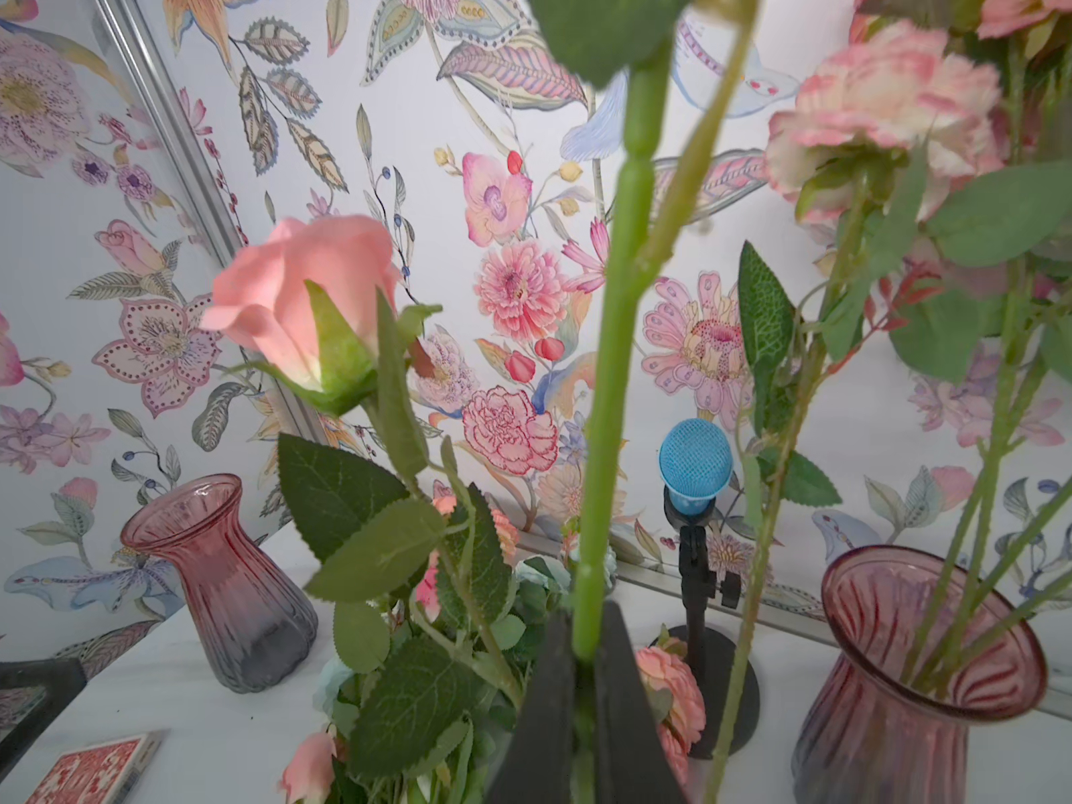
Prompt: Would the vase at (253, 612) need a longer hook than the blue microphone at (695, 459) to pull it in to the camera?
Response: Yes.

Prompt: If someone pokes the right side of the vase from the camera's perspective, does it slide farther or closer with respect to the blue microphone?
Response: Farther.

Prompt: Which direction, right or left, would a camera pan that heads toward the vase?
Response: Left.

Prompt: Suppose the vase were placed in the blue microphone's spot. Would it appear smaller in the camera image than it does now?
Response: No.

